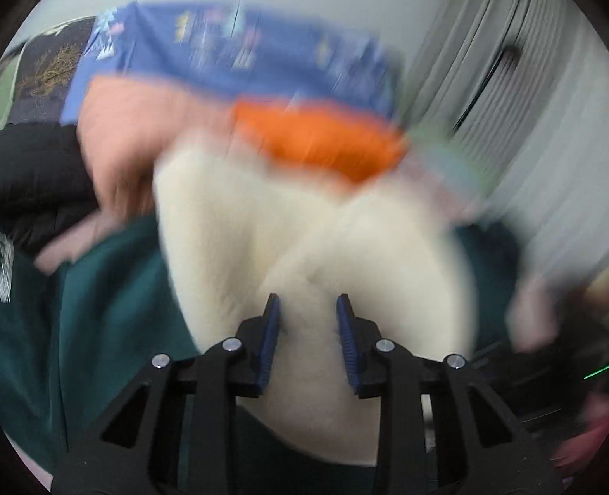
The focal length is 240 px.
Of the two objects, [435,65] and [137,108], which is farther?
[435,65]

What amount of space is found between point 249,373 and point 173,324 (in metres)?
0.088

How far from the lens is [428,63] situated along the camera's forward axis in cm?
102.2

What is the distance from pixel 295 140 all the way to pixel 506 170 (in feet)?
3.837

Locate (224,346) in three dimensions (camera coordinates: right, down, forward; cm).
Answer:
(-2.9, 3.5, 7.7)

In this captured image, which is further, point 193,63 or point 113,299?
point 193,63

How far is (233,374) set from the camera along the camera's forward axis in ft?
0.225

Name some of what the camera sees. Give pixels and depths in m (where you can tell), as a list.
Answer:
- bunched cream fluffy fleece garment [306, 234]
- dark teal blanket [93, 324]
- orange puffer jacket [326, 137]: 0.241 m

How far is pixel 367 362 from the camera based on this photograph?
73 mm

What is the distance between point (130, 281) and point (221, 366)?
0.389ft

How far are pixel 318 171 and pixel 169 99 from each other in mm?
186

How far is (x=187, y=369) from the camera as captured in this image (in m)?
0.070

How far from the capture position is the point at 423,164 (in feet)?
2.374

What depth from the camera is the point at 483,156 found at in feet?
2.920

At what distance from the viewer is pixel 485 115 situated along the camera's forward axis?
0.815m

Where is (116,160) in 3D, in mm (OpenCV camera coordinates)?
(-151, -68, 138)

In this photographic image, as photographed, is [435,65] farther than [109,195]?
Yes

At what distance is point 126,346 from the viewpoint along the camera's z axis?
0.109 metres
